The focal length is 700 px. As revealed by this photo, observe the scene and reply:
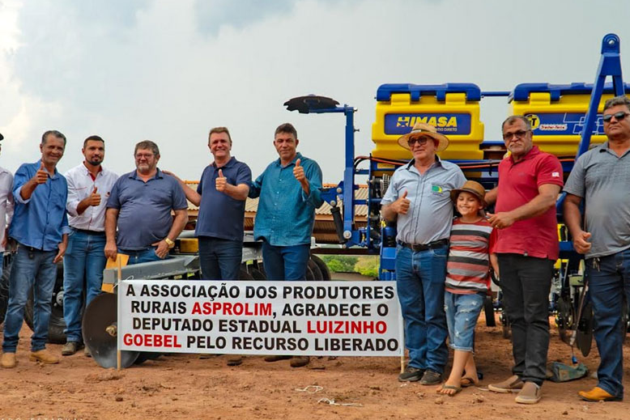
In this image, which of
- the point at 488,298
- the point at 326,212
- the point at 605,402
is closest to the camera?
the point at 605,402

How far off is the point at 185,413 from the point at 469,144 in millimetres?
3353

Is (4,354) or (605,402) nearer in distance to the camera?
(605,402)

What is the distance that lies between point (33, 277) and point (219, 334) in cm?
179

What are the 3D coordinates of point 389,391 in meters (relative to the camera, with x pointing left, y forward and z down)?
(-0.55, 5.08, 1.32)

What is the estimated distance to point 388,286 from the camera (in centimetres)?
580

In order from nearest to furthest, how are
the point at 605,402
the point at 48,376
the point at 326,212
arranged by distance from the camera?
the point at 605,402, the point at 48,376, the point at 326,212

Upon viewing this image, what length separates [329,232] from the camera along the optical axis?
11.1 m

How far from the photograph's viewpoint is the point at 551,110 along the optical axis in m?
5.99

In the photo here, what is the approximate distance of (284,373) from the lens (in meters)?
5.80

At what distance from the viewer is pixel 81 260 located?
6859mm

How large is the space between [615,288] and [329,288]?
222cm

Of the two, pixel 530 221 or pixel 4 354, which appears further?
pixel 4 354

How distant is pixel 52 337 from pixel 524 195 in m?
5.50

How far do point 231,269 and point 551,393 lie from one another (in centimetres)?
299

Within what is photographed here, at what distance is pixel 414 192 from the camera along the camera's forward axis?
5306 millimetres

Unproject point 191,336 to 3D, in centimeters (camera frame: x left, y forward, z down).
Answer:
(107, 603, 109)

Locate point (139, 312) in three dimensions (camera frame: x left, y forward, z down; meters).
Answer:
(1.53, 6.11, 0.90)

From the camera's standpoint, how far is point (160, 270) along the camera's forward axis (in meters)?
6.68

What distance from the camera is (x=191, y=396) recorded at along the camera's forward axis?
16.0 feet

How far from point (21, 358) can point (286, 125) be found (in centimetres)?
342

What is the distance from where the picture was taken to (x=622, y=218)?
4633 millimetres

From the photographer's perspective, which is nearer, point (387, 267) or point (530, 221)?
point (530, 221)
